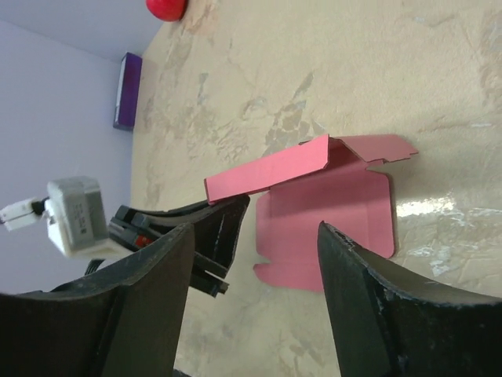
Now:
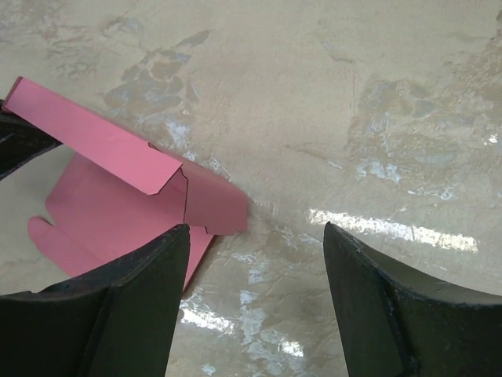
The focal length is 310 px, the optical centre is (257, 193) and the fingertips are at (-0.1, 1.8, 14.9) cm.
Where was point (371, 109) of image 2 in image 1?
[499, 48]
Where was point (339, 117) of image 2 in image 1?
[463, 76]
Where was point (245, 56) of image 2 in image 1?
[348, 75]
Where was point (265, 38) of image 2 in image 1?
[359, 49]
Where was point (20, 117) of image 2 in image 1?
[219, 200]
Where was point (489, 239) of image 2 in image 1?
out of view
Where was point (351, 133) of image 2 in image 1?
[486, 84]
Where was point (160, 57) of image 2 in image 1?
[285, 114]
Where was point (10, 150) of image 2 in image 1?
[228, 226]
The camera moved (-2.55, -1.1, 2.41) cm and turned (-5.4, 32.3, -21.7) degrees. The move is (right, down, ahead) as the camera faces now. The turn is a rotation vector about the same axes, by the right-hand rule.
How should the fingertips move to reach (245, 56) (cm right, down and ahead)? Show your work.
In image 1: (348, 75)
Lens distortion: small, but there's too little parallax to triangulate reliably
Depth: about 25.9 cm
Right of the camera = (x - centre x) * depth / focal length = (245 - 257) * 25.9 / 310 = -1.0 cm
Down from the camera = (y - centre y) * depth / focal length = (56 - 193) * 25.9 / 310 = -11.4 cm
From the fingertips = (right, down, depth) - fingertips = (-1.0, -11.4, 25.9) - (-0.1, 1.8, 14.9) = (-0.9, -13.2, 11.0) cm
Between the fingers? no
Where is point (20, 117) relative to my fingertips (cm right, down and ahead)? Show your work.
In image 1: (219, 200)
Lens distortion: too large to triangulate
Depth: about 20.5 cm
Right of the camera: about -16.0 cm
Down from the camera: about -5.1 cm
From the fingertips = (right, down, depth) - fingertips = (-16.0, -5.1, 20.5) - (-0.1, 1.8, 14.9) = (-15.9, -6.9, 5.6) cm
Between the fingers? no
